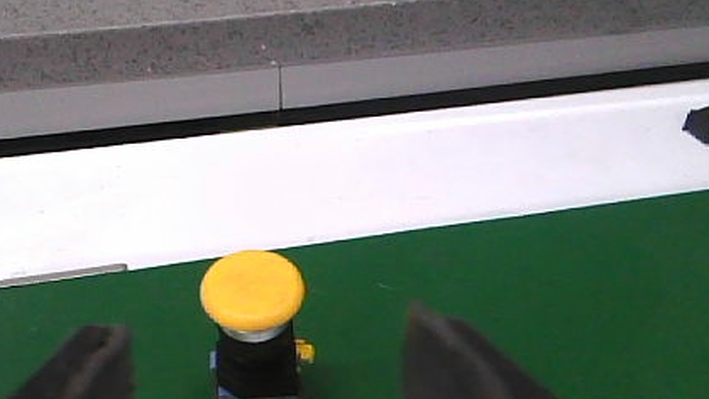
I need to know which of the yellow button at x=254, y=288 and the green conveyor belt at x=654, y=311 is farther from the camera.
The green conveyor belt, it's more distant.

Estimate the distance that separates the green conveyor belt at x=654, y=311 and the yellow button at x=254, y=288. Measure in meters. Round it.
Straight line: 0.20 m.

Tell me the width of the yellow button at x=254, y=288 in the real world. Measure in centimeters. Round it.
Around 4 cm across.

